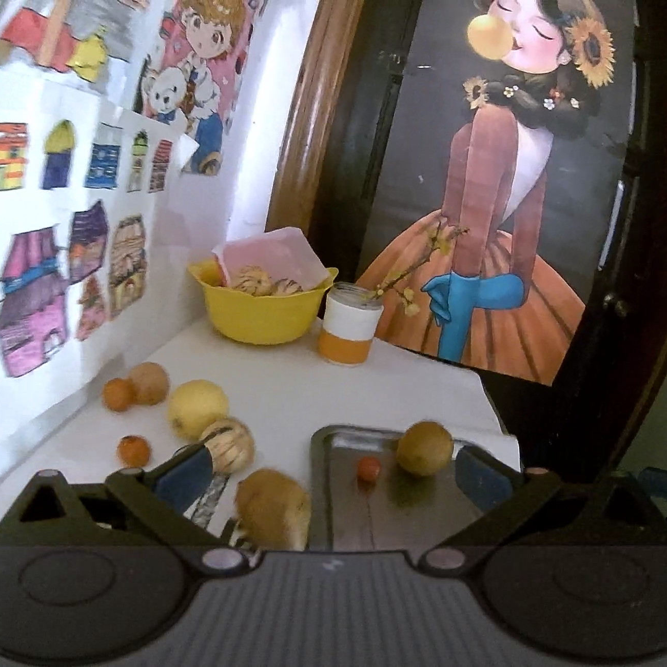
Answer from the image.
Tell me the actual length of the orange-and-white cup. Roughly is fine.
12 centimeters
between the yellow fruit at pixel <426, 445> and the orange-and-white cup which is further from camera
The orange-and-white cup
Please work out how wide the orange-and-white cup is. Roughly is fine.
8 centimeters
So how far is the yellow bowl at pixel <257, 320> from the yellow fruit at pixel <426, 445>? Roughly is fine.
28 centimeters
